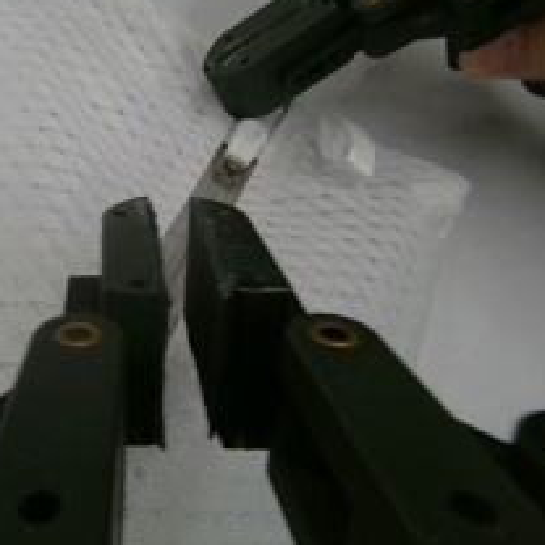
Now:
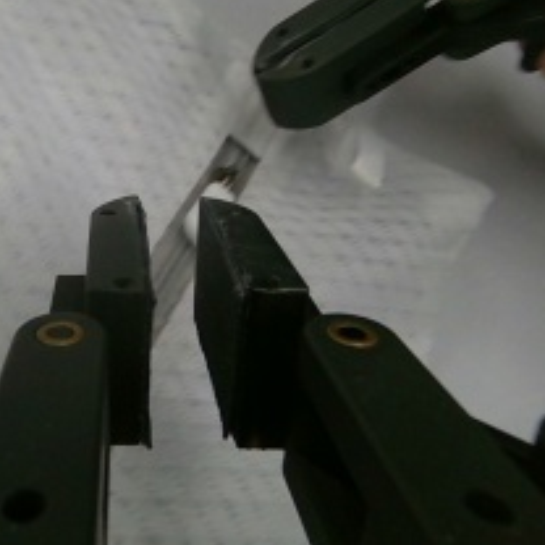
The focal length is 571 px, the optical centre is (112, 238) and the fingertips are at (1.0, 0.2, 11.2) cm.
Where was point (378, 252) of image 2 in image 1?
[371, 245]
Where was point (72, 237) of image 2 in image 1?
[93, 232]
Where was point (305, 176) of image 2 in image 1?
[301, 173]
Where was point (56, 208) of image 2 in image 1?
[79, 207]
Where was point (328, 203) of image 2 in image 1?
[326, 196]
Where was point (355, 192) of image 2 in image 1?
[349, 185]
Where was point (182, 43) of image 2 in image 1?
[176, 65]
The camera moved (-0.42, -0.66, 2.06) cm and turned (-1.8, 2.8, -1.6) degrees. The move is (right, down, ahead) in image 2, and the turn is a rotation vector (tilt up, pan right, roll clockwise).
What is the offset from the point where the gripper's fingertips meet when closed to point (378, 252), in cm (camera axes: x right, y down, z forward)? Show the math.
Match in image 1: (371, 245)
Lens distortion: small
With the camera's turn undone = (371, 245) rotated by (1.8, -2.8, 1.6) degrees = (338, 234)
Parallax in x = 338 - 378 = -40 px
Pixels from centre = 338 - 112 = 226 px
Depth = (focal length * move right - pixels from centre * move ahead) / parallax = (571 * (-0.42) - 226 * 2.06) / (-40) = (-239.82 - 465.56) / (-40) = -705.38 / (-40) = 17.6 cm
Right of the camera = (x - centre x) * depth / focal length = (378 - 112) * 17.6 / 571 = 8.2 cm
Down from the camera = (y - centre y) * depth / focal length = (252 - 238) * 17.6 / 571 = 0.4 cm
From the fingertips = (right, down, depth) - fingertips = (8.2, 0.4, 17.6) - (1.0, 0.2, 11.2) = (7.2, 0.2, 6.4) cm
If I closed now, would that point be between the fingertips? no
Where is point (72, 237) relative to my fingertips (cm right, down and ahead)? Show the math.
Match in image 1: (93, 232)
Lens distortion: small
With the camera's turn undone = (93, 232) rotated by (1.8, -2.8, 1.6) degrees = (65, 213)
Parallax in y = 213 - 237 = -24 px
Pixels from centre = 213 - 238 = -25 px
Depth = (focal length * move down - pixels from centre * move ahead) / parallax = (571 * (-0.66) - (-25) * 2.06) / (-24) = (-376.86 - (-51.5)) / (-24) = -325.36 / (-24) = 13.6 cm
Right of the camera = (x - centre x) * depth / focal length = (72 - 112) * 13.6 / 571 = -1.0 cm
Down from the camera = (y - centre y) * depth / focal length = (237 - 238) * 13.6 / 571 = 0.0 cm
From the fingertips = (right, down, depth) - fingertips = (-1.0, 0.0, 13.6) - (1.0, 0.2, 11.2) = (-2.0, -0.2, 2.4) cm
If I closed now, would that point be between the fingertips? no
